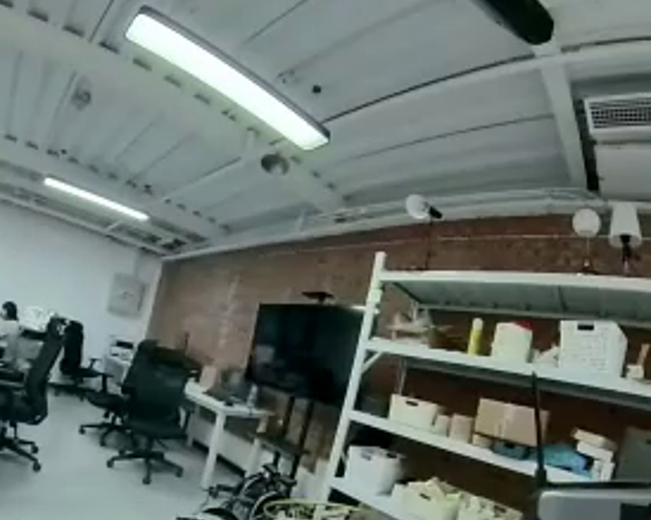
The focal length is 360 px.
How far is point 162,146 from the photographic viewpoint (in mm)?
2951

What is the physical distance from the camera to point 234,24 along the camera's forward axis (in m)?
1.805

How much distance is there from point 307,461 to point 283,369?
790 mm

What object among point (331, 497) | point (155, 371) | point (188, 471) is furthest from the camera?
point (155, 371)

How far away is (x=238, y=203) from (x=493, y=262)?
8.382 feet

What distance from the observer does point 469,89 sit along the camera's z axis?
204.4 centimetres

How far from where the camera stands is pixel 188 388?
121.96 inches

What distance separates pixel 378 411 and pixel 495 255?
132.2 centimetres

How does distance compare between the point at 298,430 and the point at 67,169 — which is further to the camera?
the point at 67,169

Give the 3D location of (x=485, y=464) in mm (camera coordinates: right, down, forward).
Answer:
(978, 1092, 1846)

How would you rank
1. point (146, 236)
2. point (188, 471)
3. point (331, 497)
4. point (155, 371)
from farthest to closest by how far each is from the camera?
point (146, 236), point (155, 371), point (188, 471), point (331, 497)

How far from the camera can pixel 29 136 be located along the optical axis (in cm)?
272.7

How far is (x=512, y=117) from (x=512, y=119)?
2.5cm

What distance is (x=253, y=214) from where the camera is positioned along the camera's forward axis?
163.23 inches

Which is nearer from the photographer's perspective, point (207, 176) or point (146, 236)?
point (207, 176)

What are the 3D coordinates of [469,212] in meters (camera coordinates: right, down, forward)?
(1.004, -0.351, 2.634)

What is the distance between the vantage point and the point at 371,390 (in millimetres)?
2485

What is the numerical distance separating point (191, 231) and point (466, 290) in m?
3.433

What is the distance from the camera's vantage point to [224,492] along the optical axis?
228.3cm

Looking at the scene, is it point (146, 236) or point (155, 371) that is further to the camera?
point (146, 236)

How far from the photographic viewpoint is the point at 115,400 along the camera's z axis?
8.946ft

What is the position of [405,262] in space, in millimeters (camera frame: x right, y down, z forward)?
(602, 10, 2850)

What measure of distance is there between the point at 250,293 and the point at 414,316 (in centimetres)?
198.4
